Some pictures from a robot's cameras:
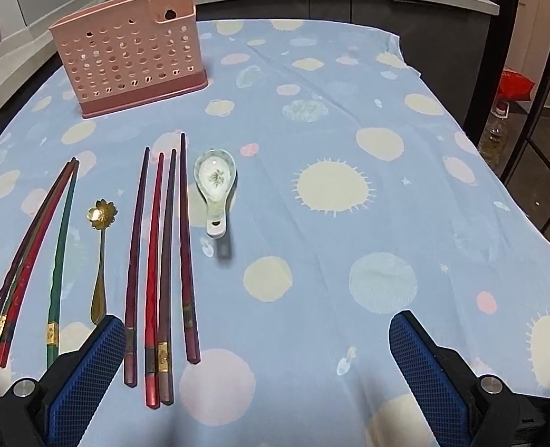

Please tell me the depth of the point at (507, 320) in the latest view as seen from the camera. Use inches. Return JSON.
{"value_in": 7.3}
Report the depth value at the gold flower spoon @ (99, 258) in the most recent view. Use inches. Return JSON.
{"value_in": 9.3}
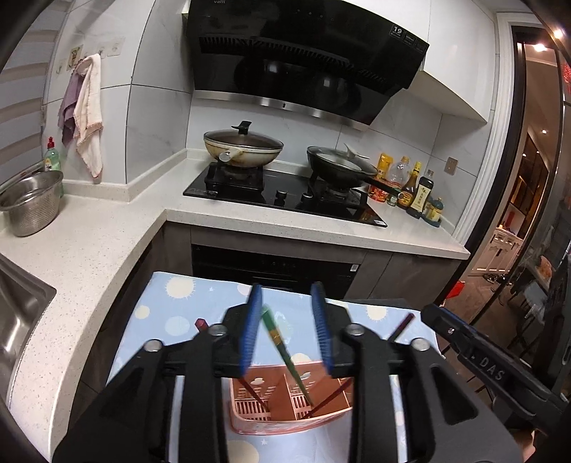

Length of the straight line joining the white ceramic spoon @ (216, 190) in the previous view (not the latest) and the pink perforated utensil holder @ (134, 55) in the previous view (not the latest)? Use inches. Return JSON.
{"value_in": 8.9}
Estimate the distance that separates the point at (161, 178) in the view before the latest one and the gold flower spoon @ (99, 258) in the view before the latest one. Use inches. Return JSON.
{"value_in": 3.8}
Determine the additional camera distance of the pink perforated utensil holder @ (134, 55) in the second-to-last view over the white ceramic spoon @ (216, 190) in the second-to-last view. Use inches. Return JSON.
{"value_in": 2.5}
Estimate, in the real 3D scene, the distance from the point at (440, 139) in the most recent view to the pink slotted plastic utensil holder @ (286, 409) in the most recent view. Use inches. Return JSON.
{"value_in": 59.6}
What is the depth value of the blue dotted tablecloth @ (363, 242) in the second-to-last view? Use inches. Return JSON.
{"value_in": 9.2}
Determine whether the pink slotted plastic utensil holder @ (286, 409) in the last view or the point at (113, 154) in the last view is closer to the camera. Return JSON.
{"value": "pink slotted plastic utensil holder @ (286, 409) in the last view"}
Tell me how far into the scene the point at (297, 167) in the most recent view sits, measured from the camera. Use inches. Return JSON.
{"value_in": 44.2}
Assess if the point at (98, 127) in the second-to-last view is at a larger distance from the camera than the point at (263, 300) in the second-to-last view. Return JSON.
{"value": true}
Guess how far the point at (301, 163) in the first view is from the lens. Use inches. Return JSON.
{"value_in": 11.5}
